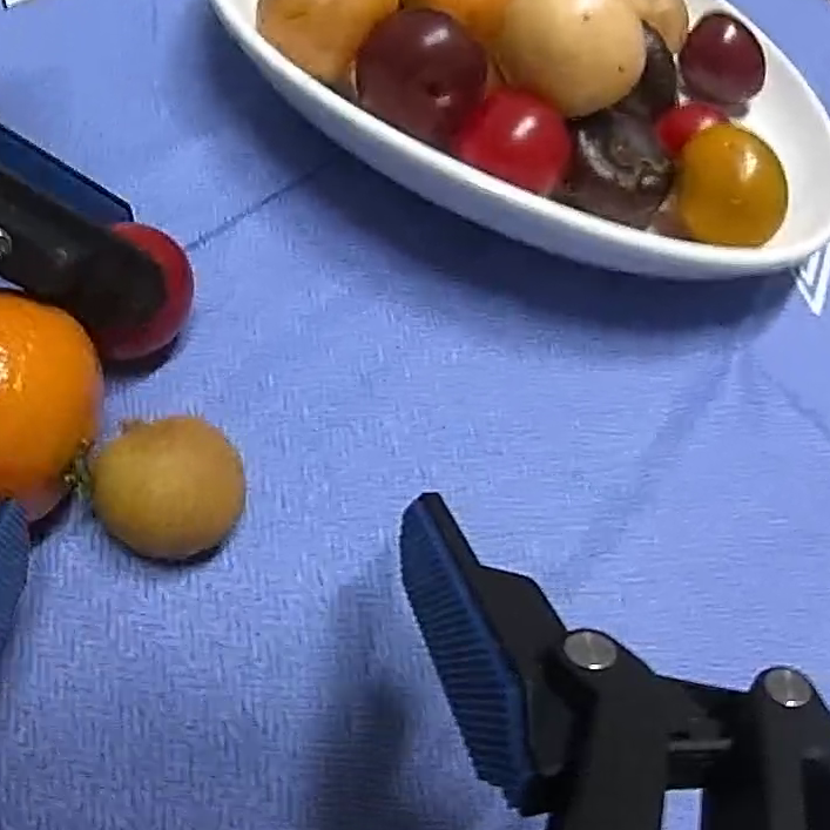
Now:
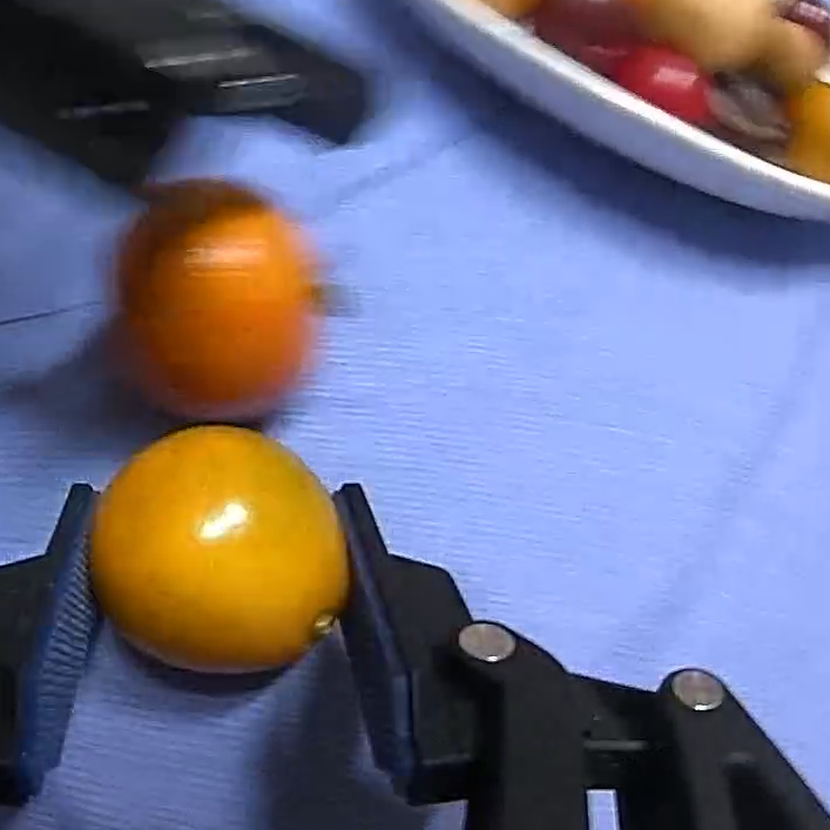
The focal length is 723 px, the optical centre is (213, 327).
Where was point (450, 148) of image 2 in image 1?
[260, 207]
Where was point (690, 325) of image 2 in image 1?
[517, 399]
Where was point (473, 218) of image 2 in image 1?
[280, 287]
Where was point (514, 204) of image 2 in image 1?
[330, 269]
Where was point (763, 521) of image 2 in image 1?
hidden
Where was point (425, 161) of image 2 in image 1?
[232, 222]
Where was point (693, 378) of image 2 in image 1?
[509, 459]
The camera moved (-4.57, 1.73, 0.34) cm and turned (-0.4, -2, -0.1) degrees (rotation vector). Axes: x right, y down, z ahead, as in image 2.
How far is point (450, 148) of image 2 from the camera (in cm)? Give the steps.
Match in image 1: (260, 207)
Lens distortion: too large to triangulate
Depth by eye: about 20.0 cm
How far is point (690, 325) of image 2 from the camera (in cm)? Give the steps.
Match in image 1: (517, 399)
Lens distortion: too large to triangulate
Depth by eye: about 16.2 cm
